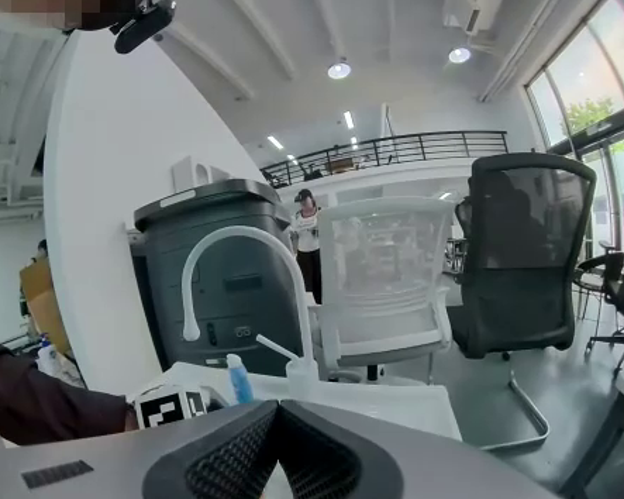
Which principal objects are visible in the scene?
A large dark bin, a curved white faucet, a white basin, a small blue and white container, and several office chairs are visible.
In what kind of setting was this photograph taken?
A bright, high-ceilinged indoor workspace
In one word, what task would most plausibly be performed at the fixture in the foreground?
Washing
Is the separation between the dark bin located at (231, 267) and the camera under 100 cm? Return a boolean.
True
